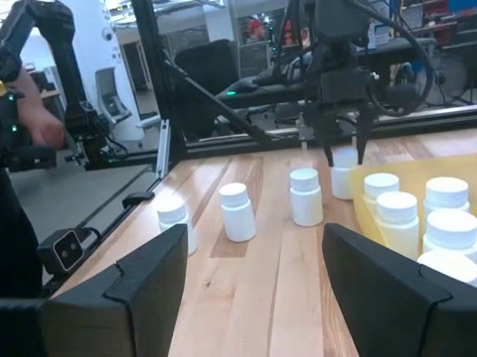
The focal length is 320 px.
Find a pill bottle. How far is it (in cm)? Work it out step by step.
Pixel: (397, 219)
Edges: (379, 225), (417, 225)
Size in the image = 417 - 379 = 38 px
Physical size ≈ 3.6 cm
Distance = focal length · physical size / size in the image = 320 · 3.6 / 38 = 30.3 cm
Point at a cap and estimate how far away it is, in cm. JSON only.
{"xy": [453, 224], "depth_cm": 26.4}
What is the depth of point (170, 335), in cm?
8.7
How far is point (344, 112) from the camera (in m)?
0.416
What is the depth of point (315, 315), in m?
0.294
